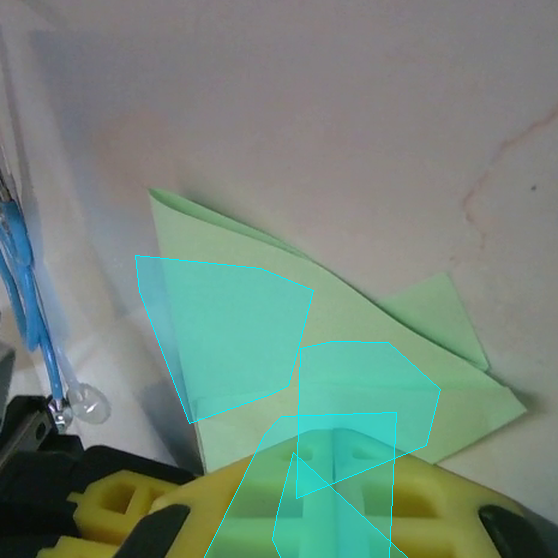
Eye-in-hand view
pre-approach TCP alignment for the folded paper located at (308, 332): Left: 6 mm; up: 23 mm.
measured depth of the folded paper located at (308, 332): 91 mm.
